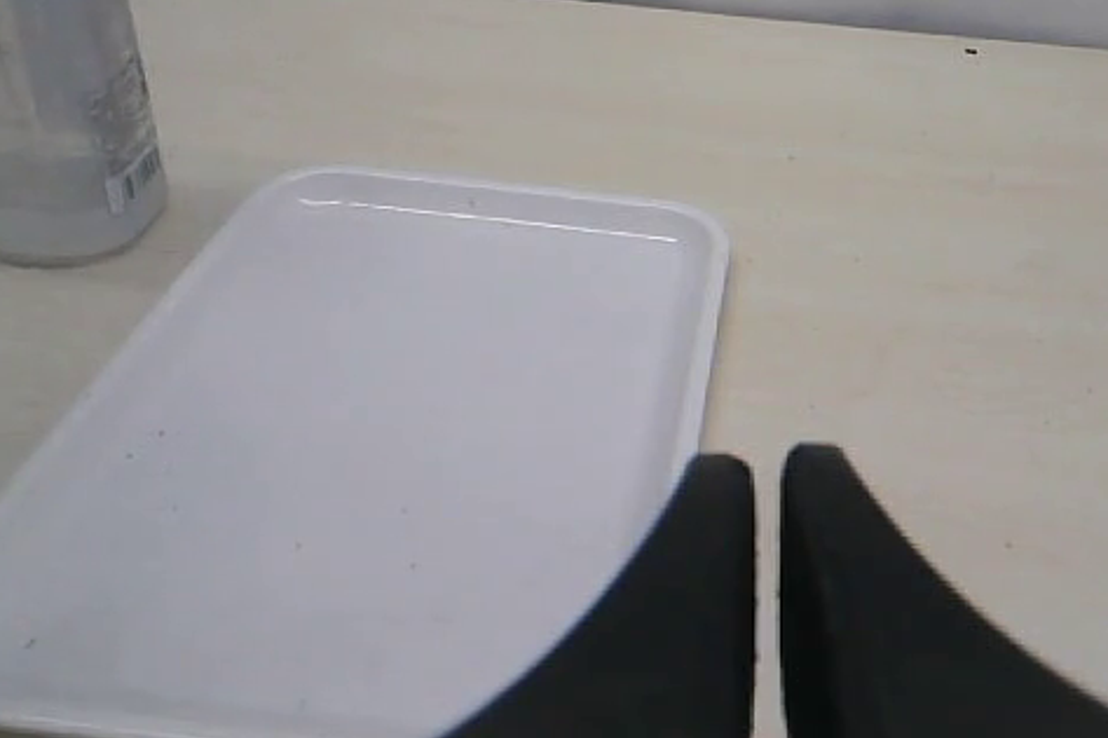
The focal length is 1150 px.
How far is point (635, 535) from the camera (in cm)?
31.4
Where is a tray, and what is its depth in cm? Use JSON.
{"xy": [404, 418], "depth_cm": 37.5}
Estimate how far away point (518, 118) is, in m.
0.548
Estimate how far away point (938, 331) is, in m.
0.436
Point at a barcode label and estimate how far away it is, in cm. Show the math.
Location: (127, 183)
Edge pixels: (108, 202), (158, 153)
Size in pixels = sqrt((158 - 108)^2 + (202 - 153)^2) = 70 px
Real size: about 2.8 cm
Depth = focal length * real size / size in pixels = 1150 * 2.8 / 70 = 46.0 cm
